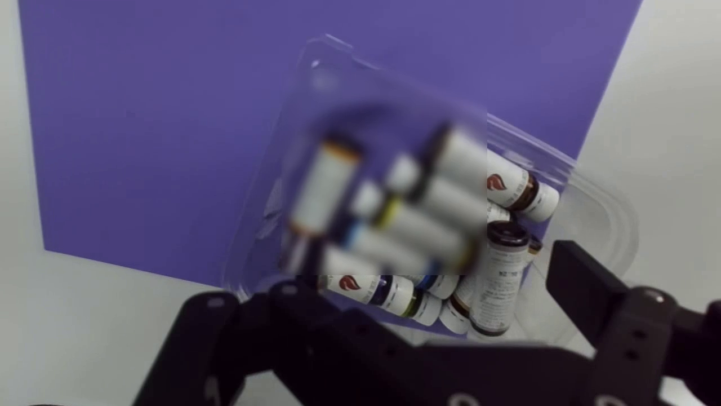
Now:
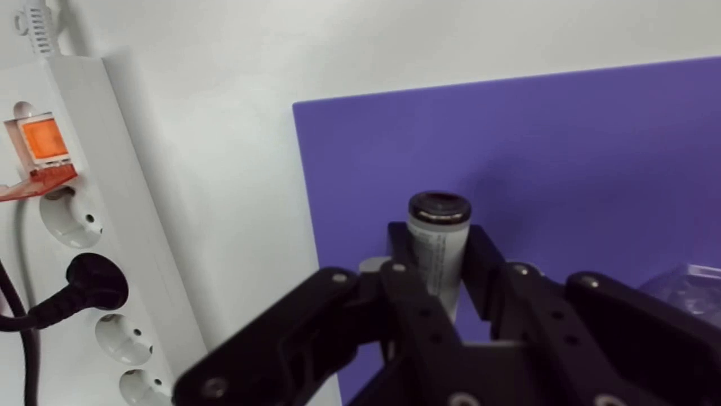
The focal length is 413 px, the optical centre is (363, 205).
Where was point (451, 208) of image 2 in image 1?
moved
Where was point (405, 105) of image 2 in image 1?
out of view
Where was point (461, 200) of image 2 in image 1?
moved
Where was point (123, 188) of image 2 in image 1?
out of view
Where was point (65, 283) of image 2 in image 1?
out of view
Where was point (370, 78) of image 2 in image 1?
out of view
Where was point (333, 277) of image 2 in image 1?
on the gripper
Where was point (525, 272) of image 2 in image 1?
on the gripper
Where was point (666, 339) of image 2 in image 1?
on the gripper
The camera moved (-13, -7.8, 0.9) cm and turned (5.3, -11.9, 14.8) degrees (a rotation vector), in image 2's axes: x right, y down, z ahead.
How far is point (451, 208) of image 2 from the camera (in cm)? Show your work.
In image 1: it moved, so can't triangulate
Estimated depth ≈ 15.5 cm
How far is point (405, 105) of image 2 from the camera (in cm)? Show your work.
In image 1: out of view, so can't triangulate
Estimated depth ≈ 22.4 cm
